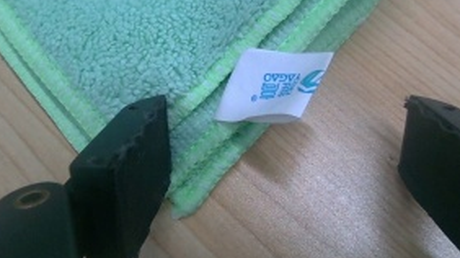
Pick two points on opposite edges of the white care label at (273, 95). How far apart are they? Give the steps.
Actual span ≈ 1.7 cm
Opposite edges: (272, 122), (275, 51)
Apparent span = √((275 - 272)² + (122 - 51)²) = 71 px
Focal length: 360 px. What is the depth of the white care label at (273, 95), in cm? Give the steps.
Depth = focal length · actual span / apparent span = 360 · 1.7 / 71 = 8.6 cm
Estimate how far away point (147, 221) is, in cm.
7.5
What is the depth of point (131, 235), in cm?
6.8
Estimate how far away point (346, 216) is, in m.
0.099
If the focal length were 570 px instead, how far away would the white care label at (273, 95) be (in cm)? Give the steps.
Depth = focal length · actual span / apparent span = 570 · 1.7 / 71 = 13.6 cm
